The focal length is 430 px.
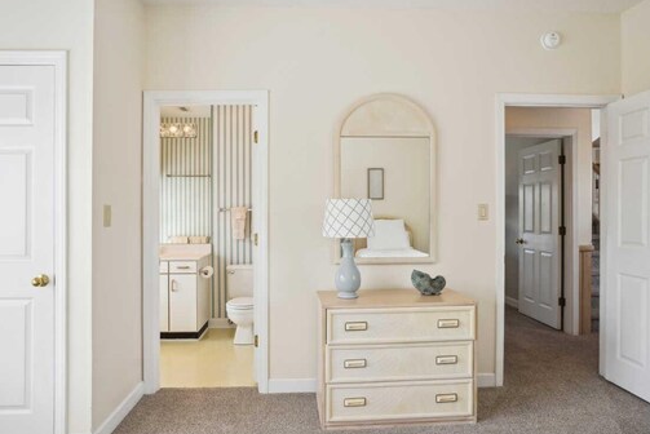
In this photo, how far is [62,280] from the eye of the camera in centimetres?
213

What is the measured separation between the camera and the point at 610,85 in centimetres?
318

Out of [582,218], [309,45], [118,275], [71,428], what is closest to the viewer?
[71,428]

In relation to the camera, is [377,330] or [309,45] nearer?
[377,330]

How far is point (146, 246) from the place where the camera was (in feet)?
9.50

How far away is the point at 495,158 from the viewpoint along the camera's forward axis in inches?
121

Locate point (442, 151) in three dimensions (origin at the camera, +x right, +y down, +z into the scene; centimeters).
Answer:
(81, -45, 304)

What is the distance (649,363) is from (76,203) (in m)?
3.52

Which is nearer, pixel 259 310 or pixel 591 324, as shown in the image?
pixel 259 310

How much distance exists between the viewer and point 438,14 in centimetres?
305

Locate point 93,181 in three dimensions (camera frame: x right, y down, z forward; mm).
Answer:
(-1194, -183, 2179)

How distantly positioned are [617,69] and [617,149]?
61 cm

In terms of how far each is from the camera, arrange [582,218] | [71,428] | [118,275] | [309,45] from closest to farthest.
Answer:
[71,428] → [118,275] → [309,45] → [582,218]

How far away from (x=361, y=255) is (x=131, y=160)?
164 cm

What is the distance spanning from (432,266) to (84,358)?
7.21 feet

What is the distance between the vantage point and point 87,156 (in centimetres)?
216

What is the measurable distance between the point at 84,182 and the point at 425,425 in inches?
89.8

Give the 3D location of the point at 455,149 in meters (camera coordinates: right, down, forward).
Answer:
(0.91, -0.47, 3.05)

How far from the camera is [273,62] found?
2.95 m

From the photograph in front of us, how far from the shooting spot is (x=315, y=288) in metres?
2.97

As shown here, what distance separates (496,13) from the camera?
3084 millimetres

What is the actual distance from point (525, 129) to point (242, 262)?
10.7 feet

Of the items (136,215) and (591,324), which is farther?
(591,324)
